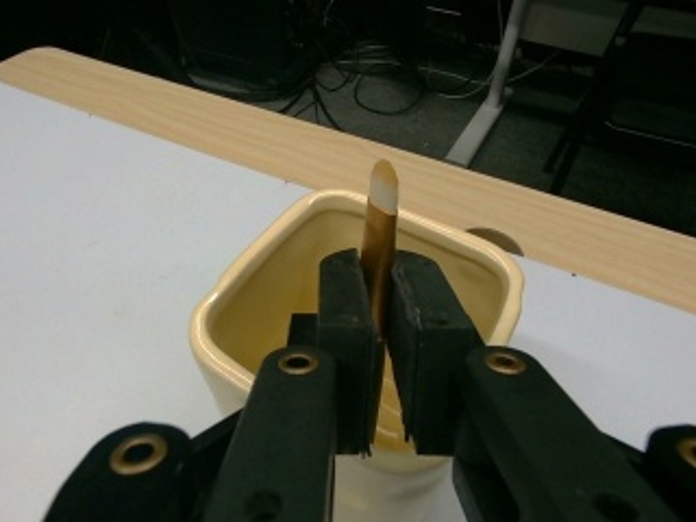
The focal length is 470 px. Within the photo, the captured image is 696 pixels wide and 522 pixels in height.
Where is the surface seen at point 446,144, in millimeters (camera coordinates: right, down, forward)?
(306, -360, 1472)

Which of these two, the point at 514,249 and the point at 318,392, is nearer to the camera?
the point at 318,392

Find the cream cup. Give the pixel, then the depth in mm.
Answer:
(246, 312), 151 mm

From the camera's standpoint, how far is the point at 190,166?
0.352 meters

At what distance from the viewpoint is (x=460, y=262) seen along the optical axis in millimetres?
157

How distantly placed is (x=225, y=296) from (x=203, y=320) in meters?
0.011

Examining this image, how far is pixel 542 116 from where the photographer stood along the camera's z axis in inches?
62.49

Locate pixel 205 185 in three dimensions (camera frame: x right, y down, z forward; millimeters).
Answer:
(-102, -54, 336)

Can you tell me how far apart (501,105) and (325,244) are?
155.0cm

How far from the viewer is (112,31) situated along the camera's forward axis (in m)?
1.310

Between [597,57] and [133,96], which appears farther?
[597,57]

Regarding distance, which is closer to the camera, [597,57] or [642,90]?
[642,90]

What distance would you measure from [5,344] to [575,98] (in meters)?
1.815

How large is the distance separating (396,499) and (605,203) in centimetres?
140.1

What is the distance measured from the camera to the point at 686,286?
310mm

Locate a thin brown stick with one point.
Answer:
(379, 231)

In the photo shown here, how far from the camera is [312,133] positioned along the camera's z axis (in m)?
0.420

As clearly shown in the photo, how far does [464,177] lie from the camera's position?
37.7 centimetres

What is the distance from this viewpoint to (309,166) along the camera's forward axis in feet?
1.265
